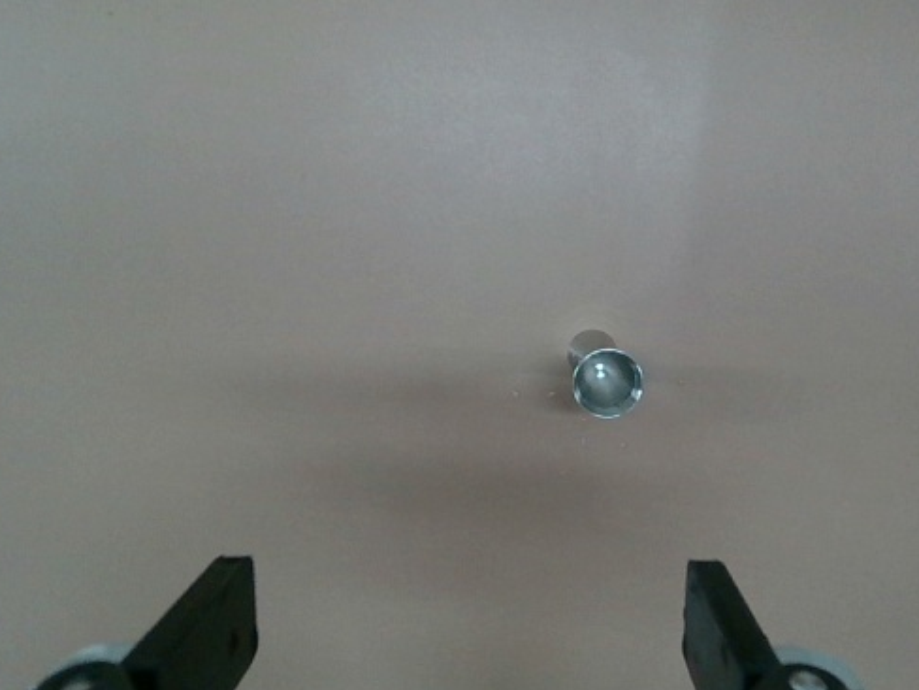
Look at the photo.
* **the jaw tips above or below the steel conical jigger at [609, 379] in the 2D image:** below
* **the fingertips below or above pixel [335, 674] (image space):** above
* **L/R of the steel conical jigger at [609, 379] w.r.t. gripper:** right
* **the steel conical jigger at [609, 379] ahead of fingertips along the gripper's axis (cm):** 42.2
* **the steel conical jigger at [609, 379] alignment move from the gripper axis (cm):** right by 8.0 / down by 4.4
